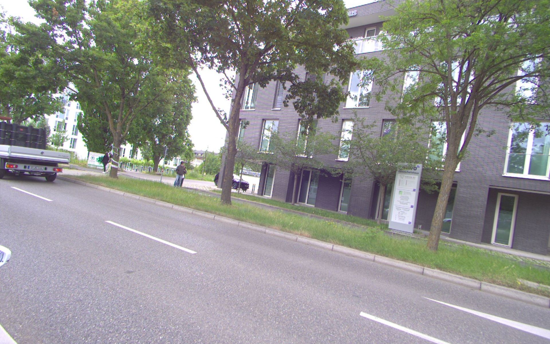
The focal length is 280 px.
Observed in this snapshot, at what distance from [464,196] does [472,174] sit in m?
1.17

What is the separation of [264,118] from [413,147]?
1233 cm

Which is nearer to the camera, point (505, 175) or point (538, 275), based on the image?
point (538, 275)

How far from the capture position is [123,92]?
1624 cm

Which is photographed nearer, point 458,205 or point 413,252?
point 413,252

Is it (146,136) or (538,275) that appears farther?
(146,136)

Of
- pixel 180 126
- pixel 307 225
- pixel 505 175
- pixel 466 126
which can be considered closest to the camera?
pixel 466 126

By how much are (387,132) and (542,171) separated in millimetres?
7510

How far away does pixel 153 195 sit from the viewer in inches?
452

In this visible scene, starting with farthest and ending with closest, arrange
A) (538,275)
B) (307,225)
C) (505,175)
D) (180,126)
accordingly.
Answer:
1. (180,126)
2. (505,175)
3. (307,225)
4. (538,275)

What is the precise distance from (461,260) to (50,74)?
20.4m

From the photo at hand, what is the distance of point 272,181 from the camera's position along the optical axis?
23960 millimetres

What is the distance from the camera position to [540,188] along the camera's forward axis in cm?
1305

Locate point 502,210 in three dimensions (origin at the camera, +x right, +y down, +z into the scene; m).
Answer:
(14.27, 1.90, 17.85)

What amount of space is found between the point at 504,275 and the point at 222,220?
7.11m

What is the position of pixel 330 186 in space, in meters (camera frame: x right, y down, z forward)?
(3.95, 0.50, 20.68)

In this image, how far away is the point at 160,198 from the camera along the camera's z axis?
11.0 meters

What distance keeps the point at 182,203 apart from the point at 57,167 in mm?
6477

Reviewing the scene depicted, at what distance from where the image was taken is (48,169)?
11821 mm

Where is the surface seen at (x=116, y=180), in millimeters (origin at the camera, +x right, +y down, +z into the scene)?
(-8533, 53, 15117)

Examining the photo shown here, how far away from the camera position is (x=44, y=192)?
9.94 metres

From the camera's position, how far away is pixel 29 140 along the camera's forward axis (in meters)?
12.7

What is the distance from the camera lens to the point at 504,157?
13891mm
